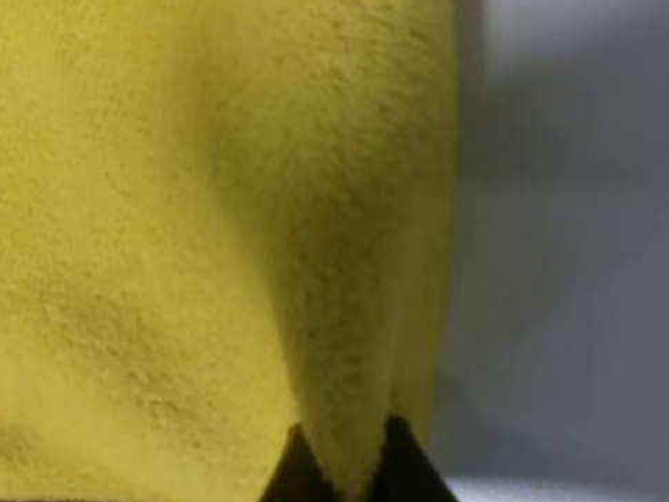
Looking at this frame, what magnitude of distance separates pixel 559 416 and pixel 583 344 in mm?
11

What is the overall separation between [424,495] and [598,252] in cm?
4.3

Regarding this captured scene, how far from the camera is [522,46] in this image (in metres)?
0.106

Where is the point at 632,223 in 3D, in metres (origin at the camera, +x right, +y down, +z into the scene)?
(0.037, -0.003, 0.106)

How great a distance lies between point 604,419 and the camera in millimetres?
114

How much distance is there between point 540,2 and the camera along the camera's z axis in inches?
4.10

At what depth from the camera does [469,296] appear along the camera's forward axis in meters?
0.116

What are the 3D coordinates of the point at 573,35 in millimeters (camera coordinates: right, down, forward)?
(29, -26, 103)

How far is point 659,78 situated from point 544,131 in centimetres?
1.4

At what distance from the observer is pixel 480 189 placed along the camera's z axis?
0.366 ft

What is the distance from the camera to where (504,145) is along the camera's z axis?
110mm

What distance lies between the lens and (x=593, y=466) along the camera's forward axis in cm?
11.6

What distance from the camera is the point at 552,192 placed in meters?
0.109

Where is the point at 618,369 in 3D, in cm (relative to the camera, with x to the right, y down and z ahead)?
(3.7, 1.5, 11.2)

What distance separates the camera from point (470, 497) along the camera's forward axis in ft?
0.408

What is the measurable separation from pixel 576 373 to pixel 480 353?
1.3 cm

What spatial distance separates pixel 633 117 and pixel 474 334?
0.114 ft
